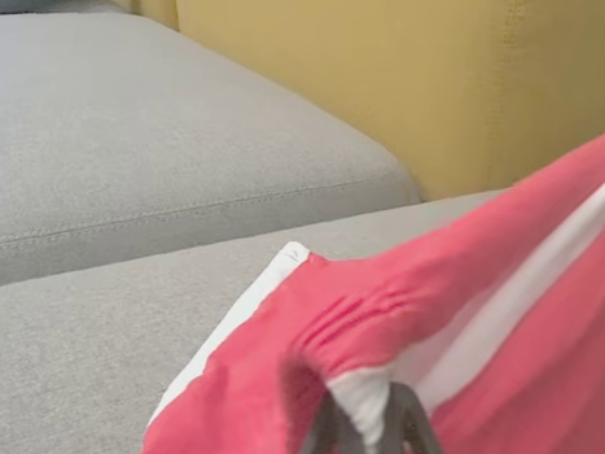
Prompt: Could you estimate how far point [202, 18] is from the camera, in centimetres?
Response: About 148.8 centimetres.

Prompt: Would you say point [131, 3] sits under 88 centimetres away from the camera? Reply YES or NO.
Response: NO.

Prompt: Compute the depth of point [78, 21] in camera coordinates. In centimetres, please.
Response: It's about 142.7 centimetres away.

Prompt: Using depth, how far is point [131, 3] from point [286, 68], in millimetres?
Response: My estimate is 925 millimetres.

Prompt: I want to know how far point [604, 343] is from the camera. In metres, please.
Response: 0.149 metres, roughly.

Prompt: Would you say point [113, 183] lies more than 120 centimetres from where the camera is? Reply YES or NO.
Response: NO.

